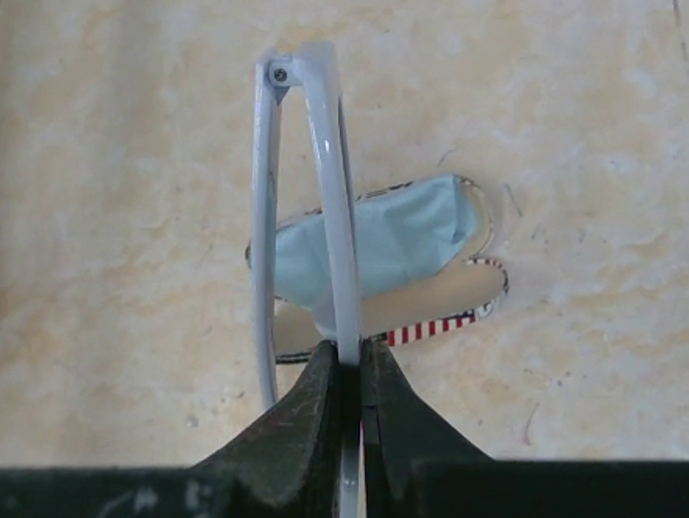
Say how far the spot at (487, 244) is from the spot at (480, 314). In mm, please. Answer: 62 mm
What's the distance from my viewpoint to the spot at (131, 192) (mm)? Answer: 494 mm
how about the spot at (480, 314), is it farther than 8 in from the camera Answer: yes
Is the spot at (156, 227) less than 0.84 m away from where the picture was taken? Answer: yes
